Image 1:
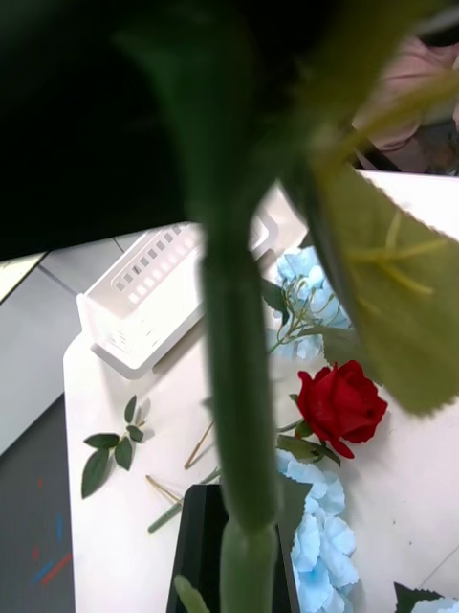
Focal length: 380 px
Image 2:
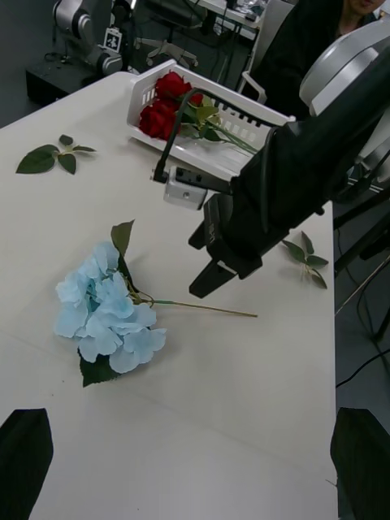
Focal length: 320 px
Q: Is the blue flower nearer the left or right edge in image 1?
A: right
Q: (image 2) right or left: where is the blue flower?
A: left
